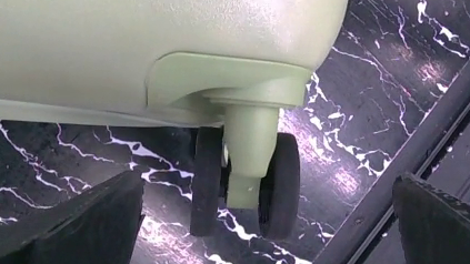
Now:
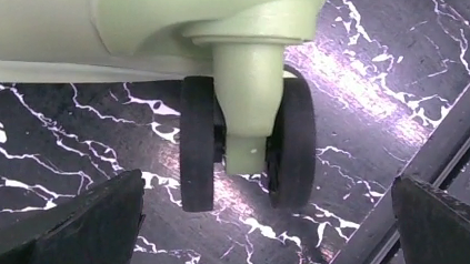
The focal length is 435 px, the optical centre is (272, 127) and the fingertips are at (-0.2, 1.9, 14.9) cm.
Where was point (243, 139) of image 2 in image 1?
[243, 179]
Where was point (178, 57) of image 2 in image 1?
[187, 110]
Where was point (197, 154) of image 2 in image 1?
[207, 188]
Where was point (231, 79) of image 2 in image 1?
[240, 132]
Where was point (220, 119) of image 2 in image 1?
[226, 162]
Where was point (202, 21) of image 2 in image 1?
[227, 88]
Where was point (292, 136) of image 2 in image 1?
[281, 179]
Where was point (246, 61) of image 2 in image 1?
[252, 119]
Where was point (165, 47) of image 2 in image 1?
[181, 102]
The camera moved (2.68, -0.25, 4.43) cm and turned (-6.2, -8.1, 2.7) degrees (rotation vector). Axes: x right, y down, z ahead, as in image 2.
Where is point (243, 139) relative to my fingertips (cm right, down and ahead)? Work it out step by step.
Match in image 1: (243, 179)
Lens distortion: small
With the camera's turn undone = (243, 179) rotated by (6.2, 8.1, -2.7) degrees = (306, 131)
Parallax in x = 306 − 243 = 63 px
Pixels from centre = 306 − 272 = 34 px
Depth = (focal length × move right − pixels from centre × move ahead) / parallax = (435 × 2.68 − 34 × 4.43) / 63 = (1165.8 − 150.62) / 63 = 1015.18 / 63 = 16.1 cm
Right of the camera = (x − centre x) × depth / focal length = (243 − 272) × 16.1 / 435 = -1.1 cm
Down from the camera = (y − centre y) × depth / focal length = (139 − 127) × 16.1 / 435 = 0.4 cm
From the fingertips = (right, down, depth) − fingertips = (-1.1, 0.4, 16.1) − (-0.2, 1.9, 14.9) = (-0.9, -1.5, 1.2) cm
Would closing now pinch that exact spot? no
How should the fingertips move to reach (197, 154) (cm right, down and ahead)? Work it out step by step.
Match in image 1: (207, 188)
Lens distortion: small
With the camera's turn undone = (207, 188) rotated by (6.2, 8.1, -2.7) degrees = (271, 142)
Parallax in x = 271 − 197 = 74 px
Pixels from centre = 271 − 272 = -1 px
Depth = (focal length × move right − pixels from centre × move ahead) / parallax = (435 × 2.68 − (-1) × 4.43) / 74 = (1165.8 − (-4.43)) / 74 = 1170.23 / 74 = 15.8 cm
Right of the camera = (x − centre x) × depth / focal length = (197 − 272) × 15.8 / 435 = -2.7 cm
Down from the camera = (y − centre y) × depth / focal length = (154 − 127) × 15.8 / 435 = 1.0 cm
From the fingertips = (right, down, depth) − fingertips = (-2.7, 1.0, 15.8) − (-0.2, 1.9, 14.9) = (-2.5, -0.9, 0.9) cm
Would closing now pinch that exact spot? maybe
